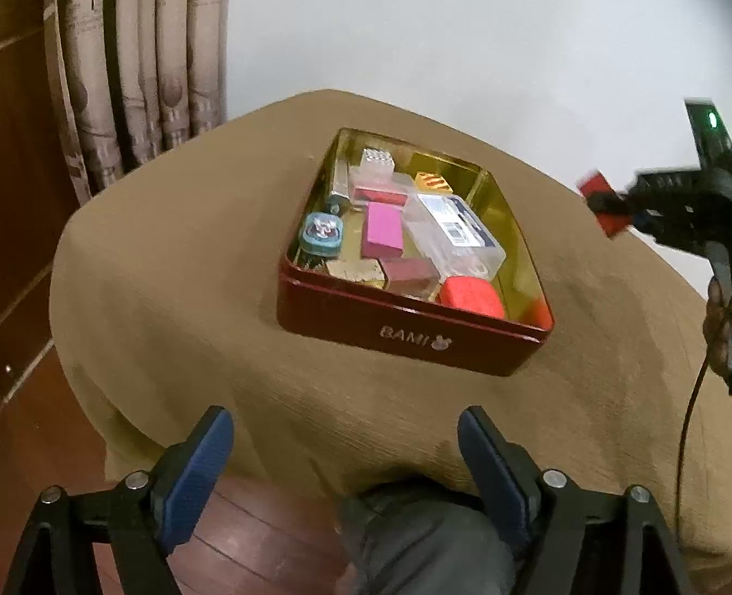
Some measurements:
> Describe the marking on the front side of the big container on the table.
BAMI lettering with a small light-coloured logo
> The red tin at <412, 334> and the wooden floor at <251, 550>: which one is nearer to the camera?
The red tin
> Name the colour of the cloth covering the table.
brown
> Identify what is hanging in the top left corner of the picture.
It is a patterned curtain hanging in folds.
